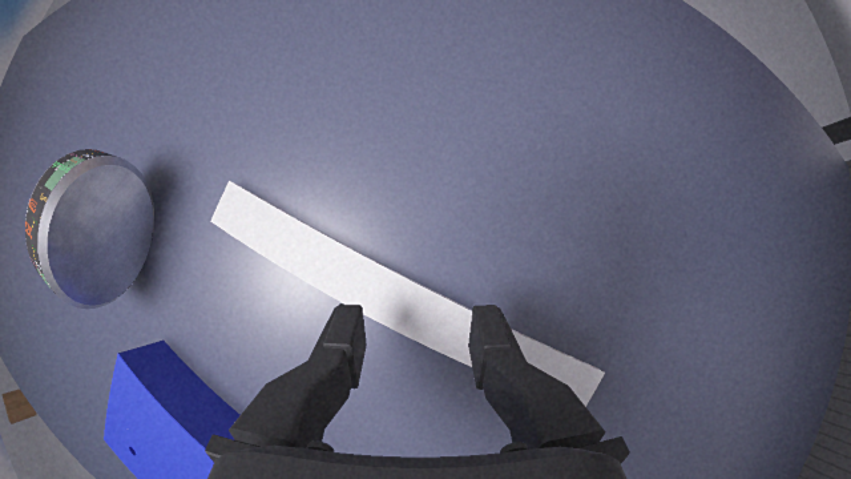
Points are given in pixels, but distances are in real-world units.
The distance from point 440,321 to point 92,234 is 18.4 cm.
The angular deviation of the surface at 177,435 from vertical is 89°.
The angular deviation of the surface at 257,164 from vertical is 90°.
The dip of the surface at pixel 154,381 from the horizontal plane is 90°.
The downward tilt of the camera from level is 87°.
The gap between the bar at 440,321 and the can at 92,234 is 5.0 cm.
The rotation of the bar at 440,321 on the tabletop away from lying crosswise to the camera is 27°.
